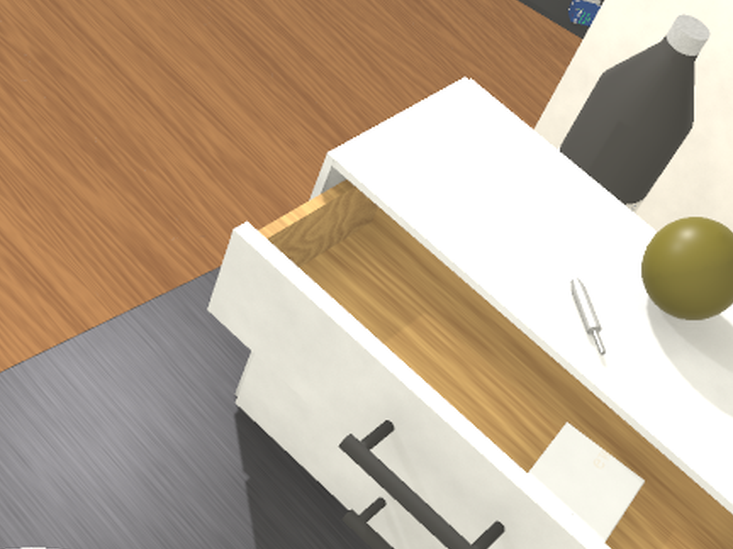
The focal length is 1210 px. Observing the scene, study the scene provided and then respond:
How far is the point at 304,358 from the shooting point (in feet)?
2.428

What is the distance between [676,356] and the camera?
2.501 feet

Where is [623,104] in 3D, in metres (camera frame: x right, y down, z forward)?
(0.208, -0.138, 0.981)

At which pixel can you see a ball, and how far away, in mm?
(694, 268), 739 mm

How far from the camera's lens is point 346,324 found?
70.6 centimetres

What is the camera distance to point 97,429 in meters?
0.916

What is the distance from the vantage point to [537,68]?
2.572 m

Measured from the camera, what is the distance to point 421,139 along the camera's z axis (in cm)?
82.5

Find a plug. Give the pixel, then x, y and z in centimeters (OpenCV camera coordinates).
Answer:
[587, 312], at (13.9, 2.4, 75.1)

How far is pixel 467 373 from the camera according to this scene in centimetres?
81.4

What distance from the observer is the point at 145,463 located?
2.982ft

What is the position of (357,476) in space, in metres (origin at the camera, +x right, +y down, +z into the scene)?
(-0.007, 0.152, 0.900)
